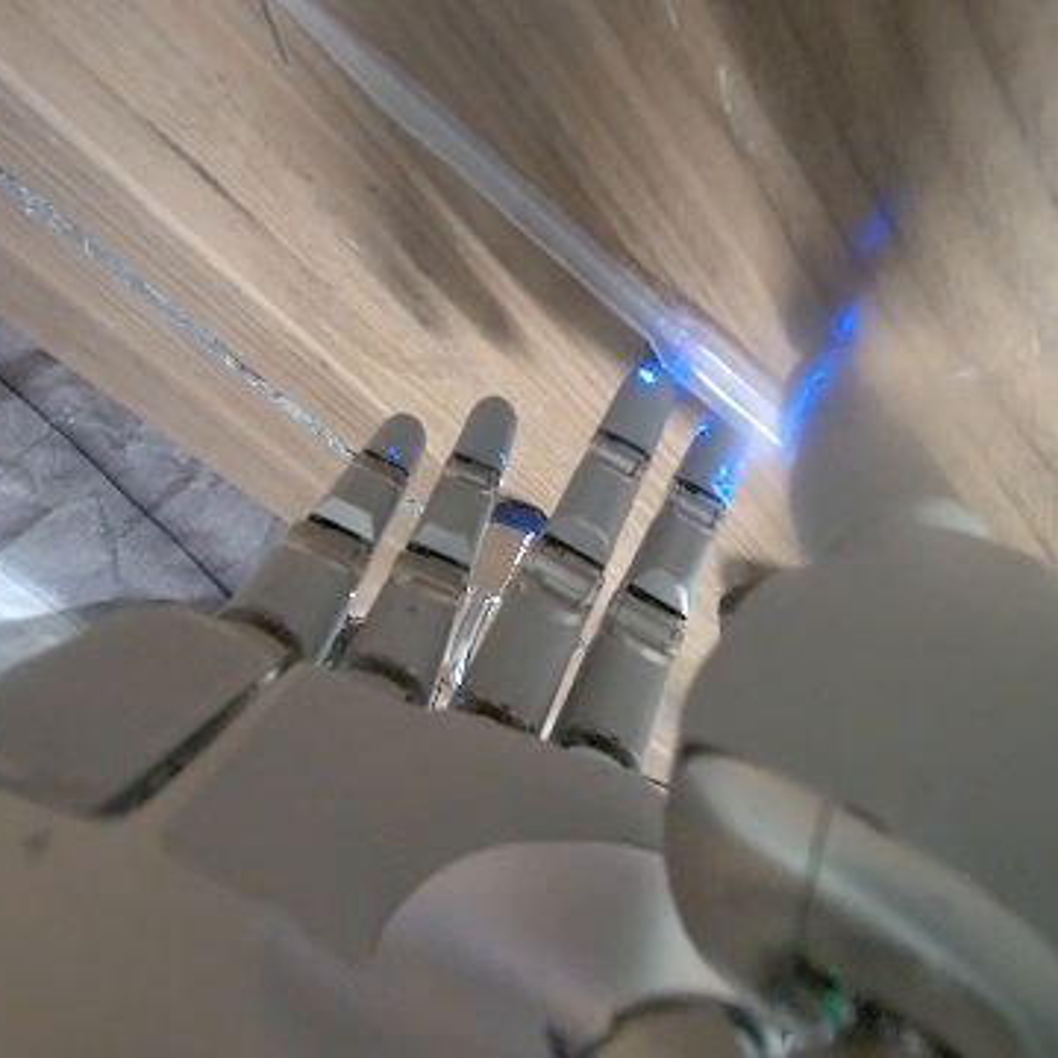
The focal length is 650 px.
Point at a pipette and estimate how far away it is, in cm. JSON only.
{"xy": [715, 371], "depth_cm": 14.9}
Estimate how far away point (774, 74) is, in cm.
9.8
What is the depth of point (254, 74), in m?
0.149
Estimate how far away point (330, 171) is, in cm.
16.4
